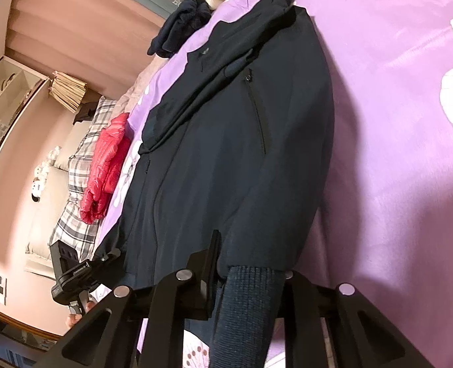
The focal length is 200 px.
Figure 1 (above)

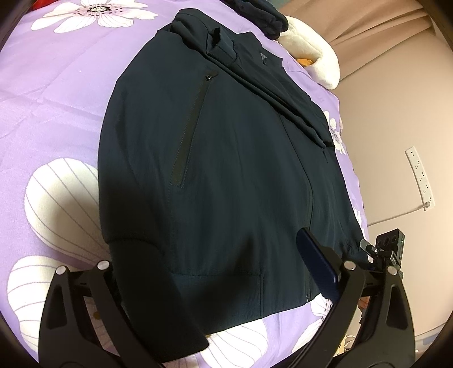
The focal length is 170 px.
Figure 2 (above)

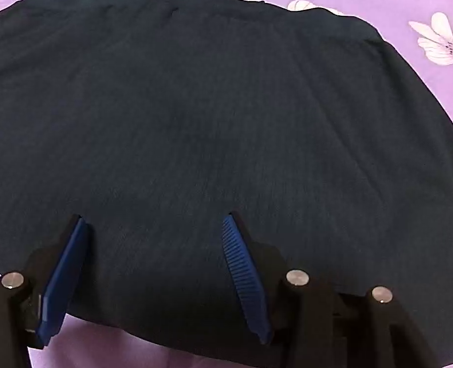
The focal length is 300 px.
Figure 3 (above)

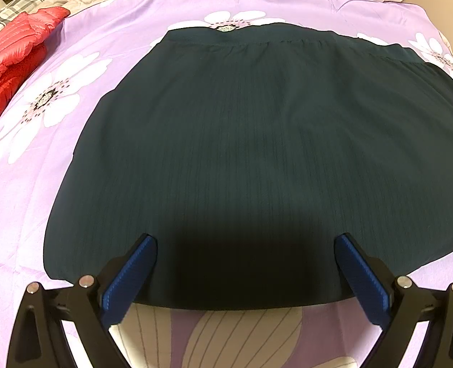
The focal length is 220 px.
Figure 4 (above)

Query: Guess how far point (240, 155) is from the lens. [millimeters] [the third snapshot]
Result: Roughly 166 millimetres
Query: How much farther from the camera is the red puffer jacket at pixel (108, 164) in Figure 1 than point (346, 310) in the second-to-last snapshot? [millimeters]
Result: 737 millimetres
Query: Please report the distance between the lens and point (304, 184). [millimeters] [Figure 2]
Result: Roughly 227 millimetres
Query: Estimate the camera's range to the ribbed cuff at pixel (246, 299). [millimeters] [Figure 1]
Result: Roughly 61 millimetres
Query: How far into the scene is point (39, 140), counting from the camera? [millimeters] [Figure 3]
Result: Roughly 152 millimetres
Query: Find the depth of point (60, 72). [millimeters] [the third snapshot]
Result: Roughly 189 millimetres
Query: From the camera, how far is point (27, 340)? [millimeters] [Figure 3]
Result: Roughly 58 millimetres
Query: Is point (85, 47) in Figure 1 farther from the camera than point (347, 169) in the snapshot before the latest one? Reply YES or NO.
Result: YES
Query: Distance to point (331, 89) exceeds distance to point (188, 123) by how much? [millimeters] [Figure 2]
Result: Roughly 568 millimetres
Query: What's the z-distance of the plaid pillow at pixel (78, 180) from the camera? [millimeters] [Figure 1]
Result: Roughly 977 millimetres
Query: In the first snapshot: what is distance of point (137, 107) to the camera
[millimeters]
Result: Roughly 841 millimetres
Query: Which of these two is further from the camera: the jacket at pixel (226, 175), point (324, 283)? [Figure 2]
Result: The jacket at pixel (226, 175)
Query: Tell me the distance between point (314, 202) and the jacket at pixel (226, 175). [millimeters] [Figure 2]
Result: Roughly 155 millimetres
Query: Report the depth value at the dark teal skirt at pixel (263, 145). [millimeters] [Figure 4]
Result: Roughly 146 millimetres
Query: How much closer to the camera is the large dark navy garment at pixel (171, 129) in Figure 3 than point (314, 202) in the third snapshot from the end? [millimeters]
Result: 62 millimetres
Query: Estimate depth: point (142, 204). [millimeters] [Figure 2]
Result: Roughly 99 millimetres
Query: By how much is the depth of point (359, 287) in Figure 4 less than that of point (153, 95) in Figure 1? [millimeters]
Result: 681 millimetres
